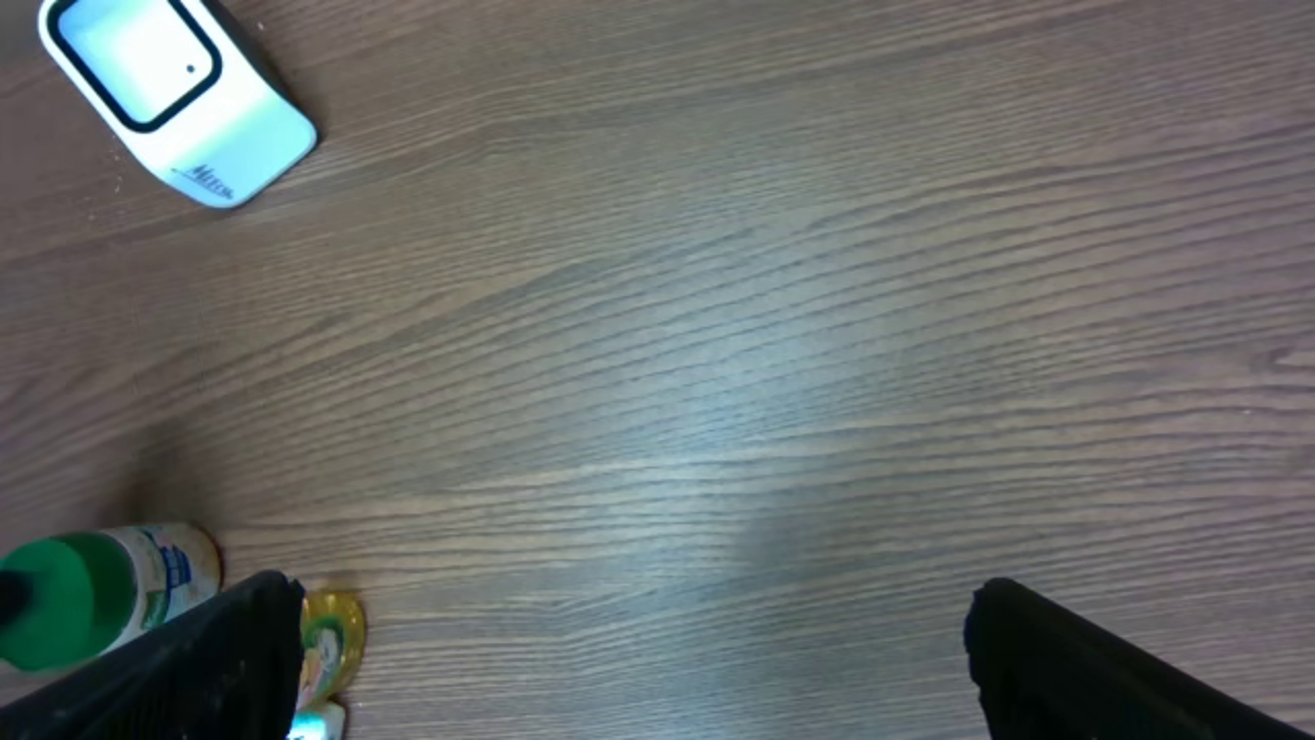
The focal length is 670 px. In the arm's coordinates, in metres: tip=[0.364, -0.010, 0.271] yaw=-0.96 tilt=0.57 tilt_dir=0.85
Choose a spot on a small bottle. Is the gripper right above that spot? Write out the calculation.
Small bottle: at (97, 586)
Going straight down, the gripper lands at: (727, 491)
Gap right in the image ≈ -0.316 m
Gap up in the image ≈ -0.051 m
Image right, in the arm's axes = (cos(yaw), sin(yaw)) = (cos(-0.96), sin(-0.96)) = (0.574, -0.819)
Image up, in the arm's axes = (-sin(yaw), cos(yaw)) = (0.819, 0.574)
Move = gap right × image right + gap up × image up = -0.316 × (0.574, -0.819) + (-0.051) × (0.819, 0.574) = (-0.223, 0.230) m
New position = tip + move = (0.364, -0.010) + (-0.223, 0.230) = (0.141, 0.220) m
Length of the move = √((-0.223)² + 0.230²) = 0.320 m
Lined up (within 0.02 m)? 0.320 ≥ 0.02, so no
